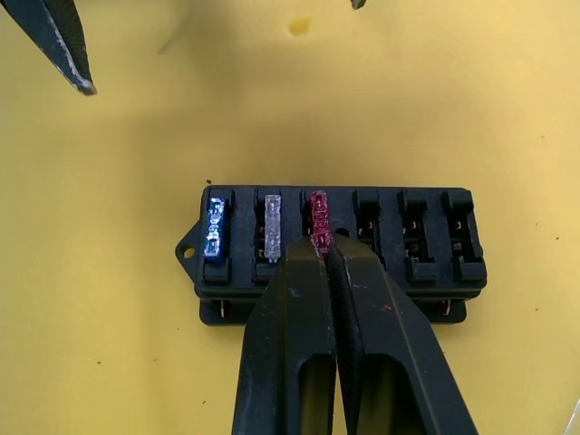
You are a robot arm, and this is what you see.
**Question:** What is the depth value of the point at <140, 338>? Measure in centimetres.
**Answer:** 12.2 centimetres

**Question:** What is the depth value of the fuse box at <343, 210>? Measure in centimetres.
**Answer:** 12.2 centimetres

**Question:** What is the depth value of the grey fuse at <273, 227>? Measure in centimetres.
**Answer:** 11.5 centimetres

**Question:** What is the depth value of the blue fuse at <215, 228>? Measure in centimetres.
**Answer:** 11.3 centimetres

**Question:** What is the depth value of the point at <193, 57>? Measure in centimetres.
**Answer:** 16.5 centimetres

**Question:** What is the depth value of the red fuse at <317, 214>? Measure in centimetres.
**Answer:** 10.8 centimetres

